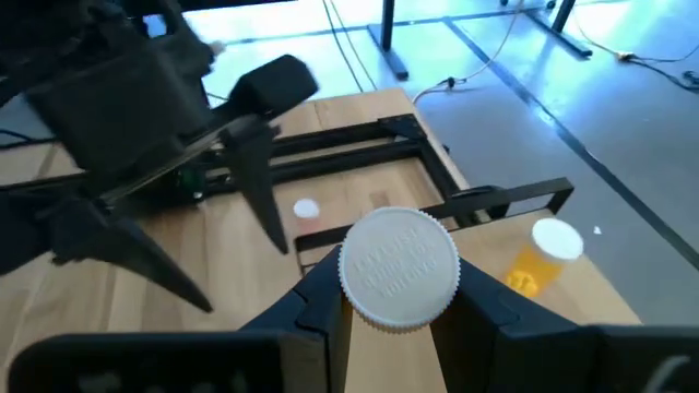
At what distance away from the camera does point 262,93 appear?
0.681 ft

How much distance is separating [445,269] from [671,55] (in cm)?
343.1

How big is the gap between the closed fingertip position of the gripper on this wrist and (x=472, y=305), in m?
0.044

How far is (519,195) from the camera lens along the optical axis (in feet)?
0.819

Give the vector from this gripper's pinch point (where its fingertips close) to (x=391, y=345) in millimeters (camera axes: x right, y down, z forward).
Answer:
(10, 69, 98)

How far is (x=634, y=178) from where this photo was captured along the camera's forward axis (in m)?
1.703

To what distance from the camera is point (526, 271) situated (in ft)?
0.677

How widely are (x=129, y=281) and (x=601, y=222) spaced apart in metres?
1.741

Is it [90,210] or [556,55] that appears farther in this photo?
[556,55]

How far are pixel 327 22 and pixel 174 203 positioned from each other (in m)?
2.672

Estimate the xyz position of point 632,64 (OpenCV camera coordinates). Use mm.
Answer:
(1910, -913, 2419)

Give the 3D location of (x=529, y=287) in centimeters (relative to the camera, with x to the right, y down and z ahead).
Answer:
(10.6, 5.6, 21.6)

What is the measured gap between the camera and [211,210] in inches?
17.92

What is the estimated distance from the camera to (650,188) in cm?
166.0

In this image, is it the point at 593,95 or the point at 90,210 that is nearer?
the point at 90,210

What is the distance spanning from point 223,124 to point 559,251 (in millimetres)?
196

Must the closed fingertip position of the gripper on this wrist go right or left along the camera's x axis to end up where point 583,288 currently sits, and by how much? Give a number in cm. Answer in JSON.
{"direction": "right", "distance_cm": 13.9}

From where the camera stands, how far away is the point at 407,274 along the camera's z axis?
76mm

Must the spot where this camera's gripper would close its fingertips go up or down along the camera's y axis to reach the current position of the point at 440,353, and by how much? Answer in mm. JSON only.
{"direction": "down", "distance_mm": 19}

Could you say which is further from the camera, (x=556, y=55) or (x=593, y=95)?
(x=556, y=55)

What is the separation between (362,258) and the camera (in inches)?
3.07

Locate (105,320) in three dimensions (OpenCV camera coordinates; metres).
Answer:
(-0.258, 0.127, 0.359)

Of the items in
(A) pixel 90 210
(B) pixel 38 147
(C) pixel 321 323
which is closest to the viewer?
(C) pixel 321 323

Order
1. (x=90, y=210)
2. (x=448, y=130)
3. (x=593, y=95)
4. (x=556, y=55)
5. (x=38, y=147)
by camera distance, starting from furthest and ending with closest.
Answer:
(x=556, y=55) → (x=593, y=95) → (x=448, y=130) → (x=38, y=147) → (x=90, y=210)

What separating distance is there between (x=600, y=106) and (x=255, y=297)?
2.410m

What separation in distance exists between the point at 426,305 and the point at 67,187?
174 mm

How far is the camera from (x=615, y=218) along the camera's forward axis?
1540mm
